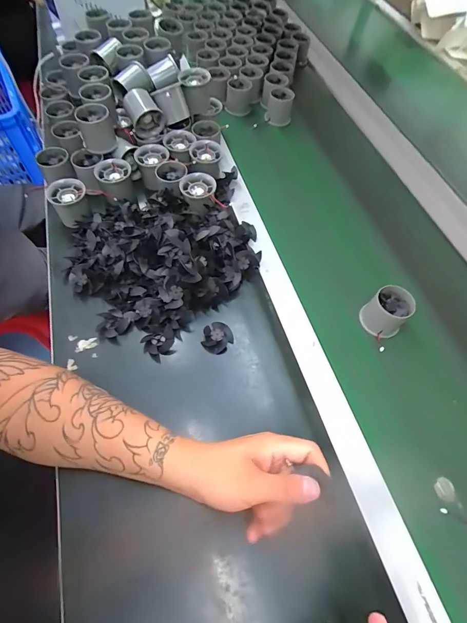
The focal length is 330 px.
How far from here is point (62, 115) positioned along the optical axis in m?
0.620

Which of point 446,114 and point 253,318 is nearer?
point 253,318

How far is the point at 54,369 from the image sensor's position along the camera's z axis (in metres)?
0.359

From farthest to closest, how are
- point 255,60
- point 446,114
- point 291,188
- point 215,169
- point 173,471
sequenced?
point 446,114, point 291,188, point 255,60, point 215,169, point 173,471

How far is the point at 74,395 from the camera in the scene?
1.105 ft

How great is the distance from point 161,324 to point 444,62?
1.135 meters

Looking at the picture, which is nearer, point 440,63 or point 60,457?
point 60,457

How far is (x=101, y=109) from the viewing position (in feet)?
1.775

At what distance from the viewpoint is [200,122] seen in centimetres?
61.0

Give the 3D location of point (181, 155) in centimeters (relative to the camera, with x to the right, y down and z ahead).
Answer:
(-8.8, -26.6, 57.1)

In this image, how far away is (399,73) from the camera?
1084mm

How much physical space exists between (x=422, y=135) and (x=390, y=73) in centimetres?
24.7

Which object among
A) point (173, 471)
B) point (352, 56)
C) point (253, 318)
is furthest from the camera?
point (352, 56)

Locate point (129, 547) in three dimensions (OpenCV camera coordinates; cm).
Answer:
(-10.7, 24.3, 34.4)

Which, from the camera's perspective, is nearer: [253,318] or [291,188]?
[253,318]

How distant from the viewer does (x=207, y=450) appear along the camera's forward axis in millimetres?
313

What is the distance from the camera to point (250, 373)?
426mm

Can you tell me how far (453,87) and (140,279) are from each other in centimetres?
118.6

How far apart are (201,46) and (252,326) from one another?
2.317 feet

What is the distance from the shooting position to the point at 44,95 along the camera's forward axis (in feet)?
2.163

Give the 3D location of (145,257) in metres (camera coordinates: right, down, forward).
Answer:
(-0.121, -0.074, 0.460)

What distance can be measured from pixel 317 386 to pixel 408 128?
121.5cm

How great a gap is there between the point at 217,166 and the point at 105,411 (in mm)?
429
